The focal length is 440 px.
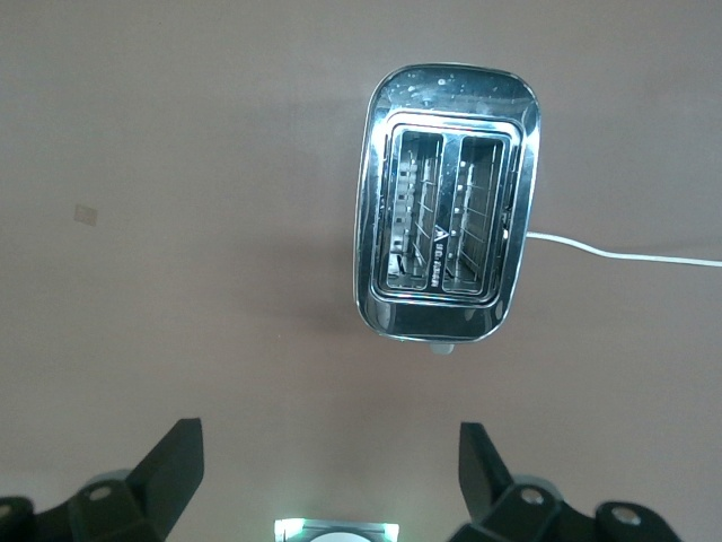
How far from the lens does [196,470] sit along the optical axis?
0.15m

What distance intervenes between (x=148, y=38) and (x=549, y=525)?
2.057 ft

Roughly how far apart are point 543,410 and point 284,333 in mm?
391

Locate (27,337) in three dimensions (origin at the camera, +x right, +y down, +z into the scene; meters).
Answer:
(-0.481, 0.092, 0.619)

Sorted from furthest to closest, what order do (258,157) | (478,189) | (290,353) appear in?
(290,353)
(258,157)
(478,189)

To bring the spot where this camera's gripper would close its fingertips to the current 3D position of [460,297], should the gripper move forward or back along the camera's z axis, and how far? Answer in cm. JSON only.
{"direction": "forward", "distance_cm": 24.5}

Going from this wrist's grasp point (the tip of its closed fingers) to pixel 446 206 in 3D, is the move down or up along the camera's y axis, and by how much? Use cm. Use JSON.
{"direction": "up", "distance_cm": 11.9}

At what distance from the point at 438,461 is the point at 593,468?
0.778 ft

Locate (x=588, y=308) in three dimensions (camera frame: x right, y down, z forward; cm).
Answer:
(30.9, 5.0, 59.8)

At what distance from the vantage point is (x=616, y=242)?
57.6 cm

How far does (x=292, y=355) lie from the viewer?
24.37 inches

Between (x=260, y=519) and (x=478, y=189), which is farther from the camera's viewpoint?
(x=260, y=519)

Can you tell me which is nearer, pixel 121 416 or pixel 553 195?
pixel 553 195

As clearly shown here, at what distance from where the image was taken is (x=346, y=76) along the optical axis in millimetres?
533

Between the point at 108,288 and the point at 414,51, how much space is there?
1.677ft

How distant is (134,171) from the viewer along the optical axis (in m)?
0.56

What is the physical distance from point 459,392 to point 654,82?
1.544ft

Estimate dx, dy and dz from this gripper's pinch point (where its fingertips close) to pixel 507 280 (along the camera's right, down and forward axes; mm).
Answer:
(144, -52, 242)

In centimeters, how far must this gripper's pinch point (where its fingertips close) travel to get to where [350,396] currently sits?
48.4

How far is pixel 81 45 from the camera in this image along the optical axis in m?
0.53

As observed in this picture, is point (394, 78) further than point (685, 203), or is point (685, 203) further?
point (685, 203)

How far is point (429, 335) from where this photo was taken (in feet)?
1.36

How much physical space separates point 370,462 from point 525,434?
0.769ft

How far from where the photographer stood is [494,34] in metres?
0.52

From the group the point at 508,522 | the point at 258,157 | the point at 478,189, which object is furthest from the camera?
the point at 258,157

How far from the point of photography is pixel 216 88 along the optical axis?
53.8 cm

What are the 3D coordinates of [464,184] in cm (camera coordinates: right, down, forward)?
(11.2, -9.8, 48.6)
